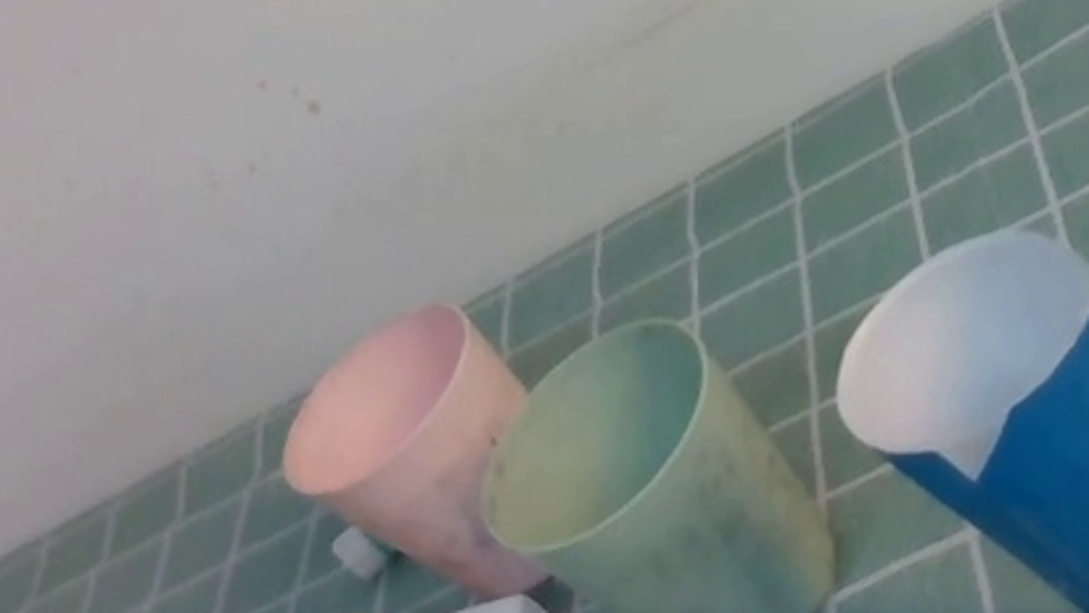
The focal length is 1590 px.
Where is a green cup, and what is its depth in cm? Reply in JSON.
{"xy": [667, 484], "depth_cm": 42.0}
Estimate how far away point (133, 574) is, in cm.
72.7
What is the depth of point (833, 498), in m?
0.507
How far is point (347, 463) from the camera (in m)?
0.555
